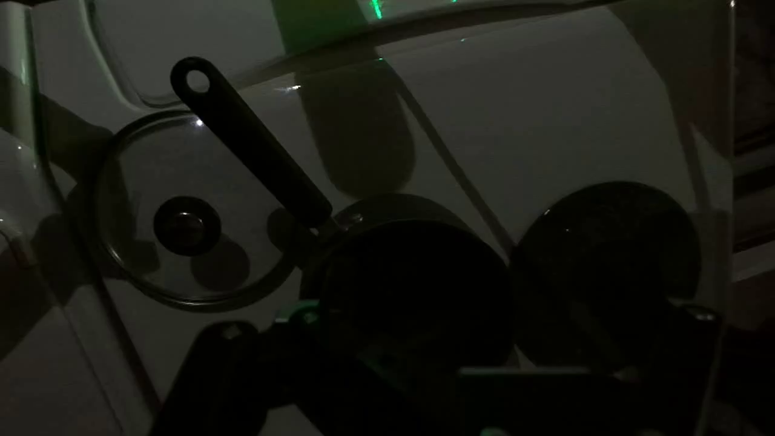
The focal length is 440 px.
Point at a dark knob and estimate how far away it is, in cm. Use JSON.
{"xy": [186, 227], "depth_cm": 37.5}
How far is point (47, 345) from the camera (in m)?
0.434
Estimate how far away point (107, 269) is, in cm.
43.4
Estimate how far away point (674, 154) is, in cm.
47.8
